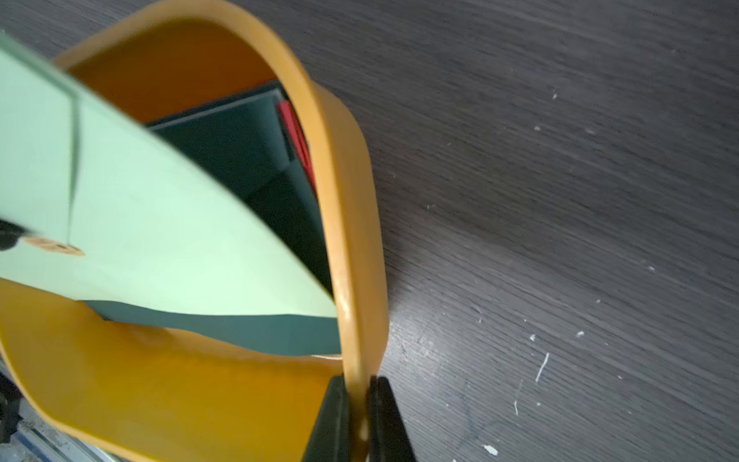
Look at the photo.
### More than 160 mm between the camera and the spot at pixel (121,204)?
nope

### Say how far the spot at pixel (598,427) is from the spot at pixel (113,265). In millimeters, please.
233

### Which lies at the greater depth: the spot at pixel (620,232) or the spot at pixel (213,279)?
spot at pixel (620,232)

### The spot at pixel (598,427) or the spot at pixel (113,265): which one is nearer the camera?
spot at pixel (113,265)

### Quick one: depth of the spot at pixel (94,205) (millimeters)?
81

